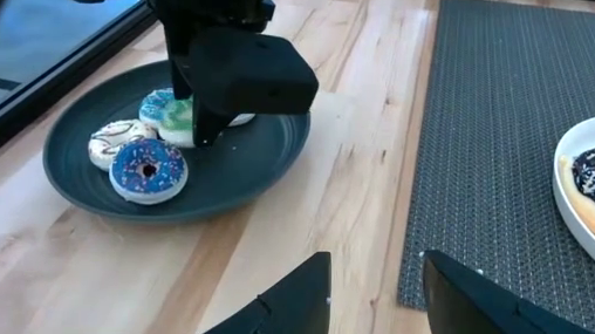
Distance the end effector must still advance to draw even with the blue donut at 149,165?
About 0.157 metres.
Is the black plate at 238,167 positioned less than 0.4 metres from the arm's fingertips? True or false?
True.
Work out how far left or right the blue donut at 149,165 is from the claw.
Left 0.147 metres.
